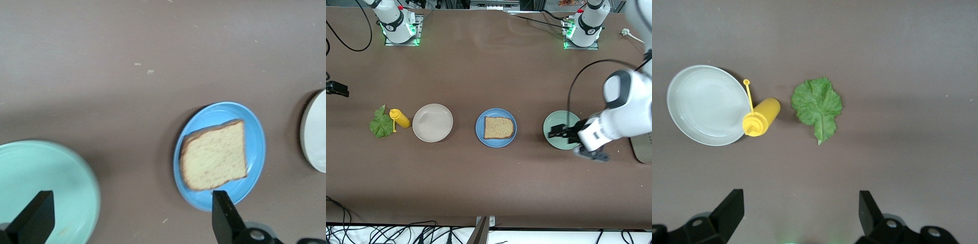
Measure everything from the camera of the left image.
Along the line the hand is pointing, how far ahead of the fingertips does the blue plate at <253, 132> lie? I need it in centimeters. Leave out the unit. 33.9
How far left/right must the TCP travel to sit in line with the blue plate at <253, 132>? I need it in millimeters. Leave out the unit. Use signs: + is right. 204
